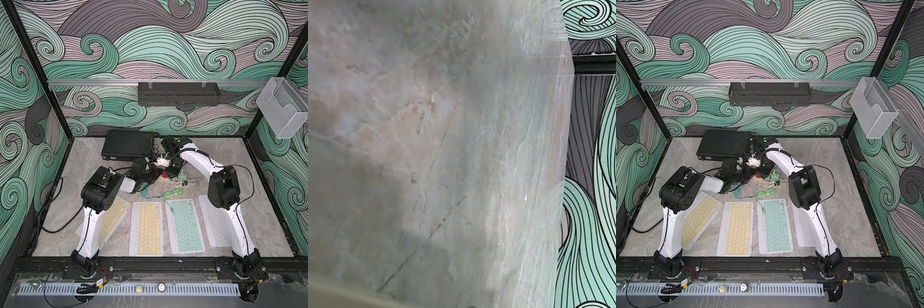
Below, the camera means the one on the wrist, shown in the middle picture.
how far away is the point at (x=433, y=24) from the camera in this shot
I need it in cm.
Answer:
13.6
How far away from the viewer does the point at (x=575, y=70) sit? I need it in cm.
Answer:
66.3
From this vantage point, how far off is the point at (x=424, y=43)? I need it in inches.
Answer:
5.2
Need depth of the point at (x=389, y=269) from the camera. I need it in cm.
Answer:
12.2
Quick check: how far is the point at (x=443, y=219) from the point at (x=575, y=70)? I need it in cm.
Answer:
59.7
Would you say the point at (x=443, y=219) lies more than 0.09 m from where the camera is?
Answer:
Yes.
